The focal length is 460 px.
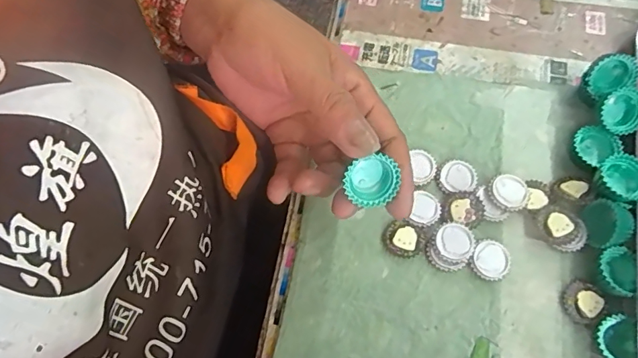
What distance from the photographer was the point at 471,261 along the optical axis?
30.7cm

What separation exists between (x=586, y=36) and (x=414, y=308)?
265 mm

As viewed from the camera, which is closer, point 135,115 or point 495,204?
point 135,115

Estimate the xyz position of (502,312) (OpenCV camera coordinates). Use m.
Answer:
(0.121, 0.088, 0.302)

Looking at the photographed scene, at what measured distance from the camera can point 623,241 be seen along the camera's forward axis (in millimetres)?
298

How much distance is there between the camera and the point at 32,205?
225 millimetres

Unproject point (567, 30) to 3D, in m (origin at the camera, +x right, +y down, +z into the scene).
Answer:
(0.206, -0.123, 0.378)

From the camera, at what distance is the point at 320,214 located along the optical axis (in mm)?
326

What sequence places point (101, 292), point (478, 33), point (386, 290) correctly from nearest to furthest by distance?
1. point (101, 292)
2. point (386, 290)
3. point (478, 33)

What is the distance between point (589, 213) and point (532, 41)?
0.152 meters

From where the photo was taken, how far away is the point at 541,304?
0.995ft

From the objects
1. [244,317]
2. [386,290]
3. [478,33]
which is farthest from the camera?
[244,317]

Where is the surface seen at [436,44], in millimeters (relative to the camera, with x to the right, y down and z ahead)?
(97, -111, 377)

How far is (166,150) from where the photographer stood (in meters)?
0.280

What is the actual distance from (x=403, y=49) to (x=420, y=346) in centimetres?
23.0

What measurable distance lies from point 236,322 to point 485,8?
0.390 metres

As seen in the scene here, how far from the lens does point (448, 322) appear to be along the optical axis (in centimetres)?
30.1

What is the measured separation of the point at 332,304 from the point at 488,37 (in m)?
0.251

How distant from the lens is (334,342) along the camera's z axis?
0.298 m

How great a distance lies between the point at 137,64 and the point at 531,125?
28.1 centimetres

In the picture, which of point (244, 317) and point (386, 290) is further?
point (244, 317)

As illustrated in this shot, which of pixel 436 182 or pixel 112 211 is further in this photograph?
pixel 436 182

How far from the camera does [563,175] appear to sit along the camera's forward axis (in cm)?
33.2
